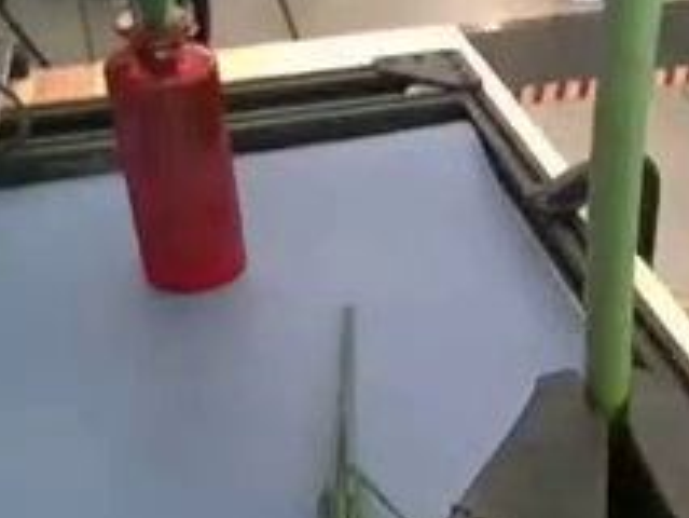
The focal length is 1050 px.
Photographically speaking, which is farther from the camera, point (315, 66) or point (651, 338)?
point (315, 66)

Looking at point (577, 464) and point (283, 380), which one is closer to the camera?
point (577, 464)

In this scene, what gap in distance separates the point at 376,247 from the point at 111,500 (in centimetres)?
20.0

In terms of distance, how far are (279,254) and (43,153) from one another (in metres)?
0.169

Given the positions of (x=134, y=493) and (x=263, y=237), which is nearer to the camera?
(x=134, y=493)

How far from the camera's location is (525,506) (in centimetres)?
7.3

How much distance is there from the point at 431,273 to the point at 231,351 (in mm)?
109

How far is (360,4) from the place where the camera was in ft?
10.632

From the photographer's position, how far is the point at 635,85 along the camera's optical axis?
0.317ft

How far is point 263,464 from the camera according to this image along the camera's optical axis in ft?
1.411

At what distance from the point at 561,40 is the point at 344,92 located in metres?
2.405

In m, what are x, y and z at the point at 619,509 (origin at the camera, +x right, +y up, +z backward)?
(0.023, -0.021, -0.086)

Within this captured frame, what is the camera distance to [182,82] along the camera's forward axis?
48.1 cm

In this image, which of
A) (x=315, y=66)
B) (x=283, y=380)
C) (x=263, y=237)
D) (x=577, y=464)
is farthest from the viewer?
(x=315, y=66)

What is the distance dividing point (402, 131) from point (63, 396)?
0.284 metres

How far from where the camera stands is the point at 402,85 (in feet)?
2.274

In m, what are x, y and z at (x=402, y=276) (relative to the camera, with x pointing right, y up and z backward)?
(0.031, -0.009, -0.533)

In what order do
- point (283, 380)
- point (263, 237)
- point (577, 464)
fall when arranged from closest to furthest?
point (577, 464) → point (283, 380) → point (263, 237)

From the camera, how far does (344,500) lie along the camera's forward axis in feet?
1.312

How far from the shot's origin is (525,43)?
116.10 inches

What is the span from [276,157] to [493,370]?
0.784 ft

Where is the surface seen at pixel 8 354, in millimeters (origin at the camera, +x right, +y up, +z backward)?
(-149, -43, -504)

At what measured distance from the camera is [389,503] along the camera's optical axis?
401mm
